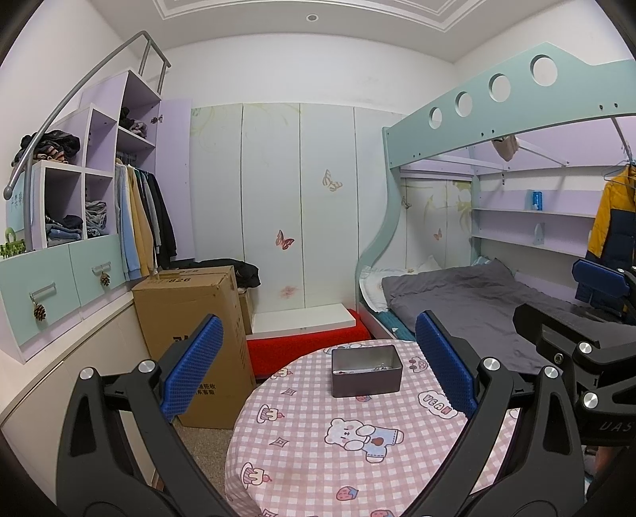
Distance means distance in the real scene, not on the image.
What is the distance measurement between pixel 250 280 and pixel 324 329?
52.3 cm

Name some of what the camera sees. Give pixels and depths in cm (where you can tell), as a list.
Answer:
- small dark metal tin (366, 381): 42.1 cm
- tall cardboard box (198, 318)
- white board (303, 319): 150.8 cm
- pink checked cloth (310, 449): 29.6 cm

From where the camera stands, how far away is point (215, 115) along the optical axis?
4.583 feet

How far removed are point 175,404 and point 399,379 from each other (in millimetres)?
467

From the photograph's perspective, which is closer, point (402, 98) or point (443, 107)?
point (443, 107)

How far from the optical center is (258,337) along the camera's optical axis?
133.2 centimetres

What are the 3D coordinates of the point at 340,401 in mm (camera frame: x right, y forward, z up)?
(41, 417, -312)

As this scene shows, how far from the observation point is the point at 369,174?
1662 mm

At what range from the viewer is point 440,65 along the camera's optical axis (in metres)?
1.69

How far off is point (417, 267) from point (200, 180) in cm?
170.3

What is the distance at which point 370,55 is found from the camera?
1.56 meters

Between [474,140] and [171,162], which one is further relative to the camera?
[171,162]

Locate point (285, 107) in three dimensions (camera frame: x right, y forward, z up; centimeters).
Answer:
(-23.3, 149.1, 94.2)

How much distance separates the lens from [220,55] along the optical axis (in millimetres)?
1326

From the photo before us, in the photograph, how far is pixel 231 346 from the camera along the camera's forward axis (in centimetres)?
91.8

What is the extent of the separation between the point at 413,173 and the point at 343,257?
2.704 ft

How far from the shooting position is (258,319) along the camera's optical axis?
1.51m

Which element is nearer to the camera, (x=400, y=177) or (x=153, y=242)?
(x=153, y=242)
